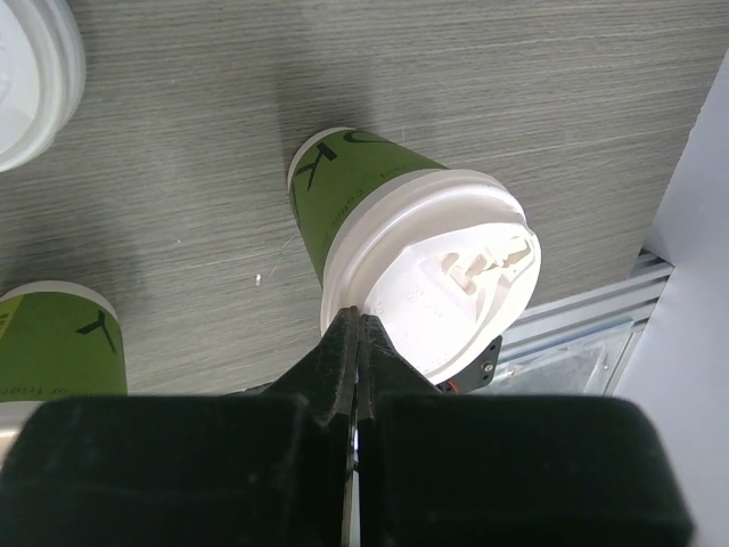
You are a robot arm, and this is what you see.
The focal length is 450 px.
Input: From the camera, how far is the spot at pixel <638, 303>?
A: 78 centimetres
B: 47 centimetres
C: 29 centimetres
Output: B: 47 centimetres
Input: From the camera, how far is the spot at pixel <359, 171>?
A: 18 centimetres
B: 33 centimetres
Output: A: 18 centimetres
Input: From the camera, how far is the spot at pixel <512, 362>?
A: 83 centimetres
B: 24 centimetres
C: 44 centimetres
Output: C: 44 centimetres
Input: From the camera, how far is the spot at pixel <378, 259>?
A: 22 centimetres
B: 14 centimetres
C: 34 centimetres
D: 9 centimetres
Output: B: 14 centimetres
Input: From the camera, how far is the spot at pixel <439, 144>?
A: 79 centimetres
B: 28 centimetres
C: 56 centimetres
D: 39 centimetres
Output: B: 28 centimetres
